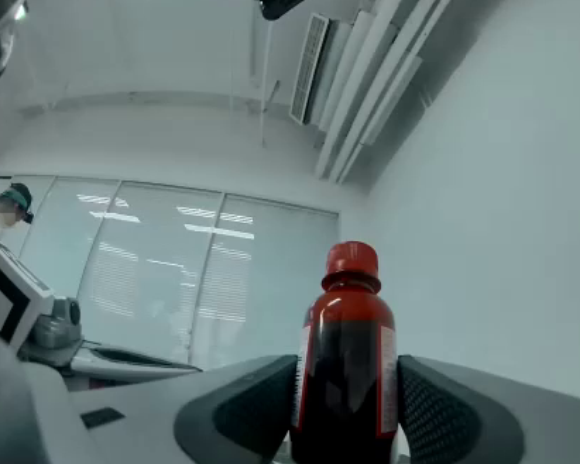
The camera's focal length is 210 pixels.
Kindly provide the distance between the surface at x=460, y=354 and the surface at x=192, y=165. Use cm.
about 255.8 centimeters
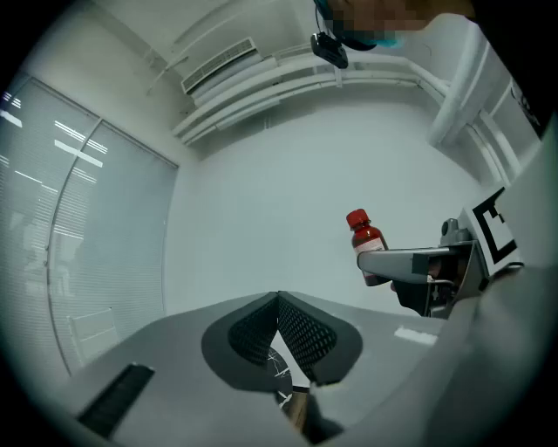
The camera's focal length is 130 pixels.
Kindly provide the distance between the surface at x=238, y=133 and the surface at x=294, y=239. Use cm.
about 160.6 centimeters
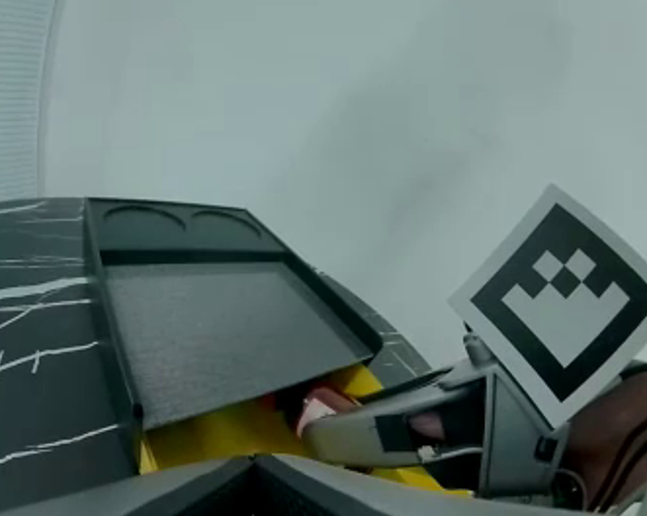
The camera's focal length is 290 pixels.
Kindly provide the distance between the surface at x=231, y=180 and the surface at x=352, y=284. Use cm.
about 44.5 centimeters
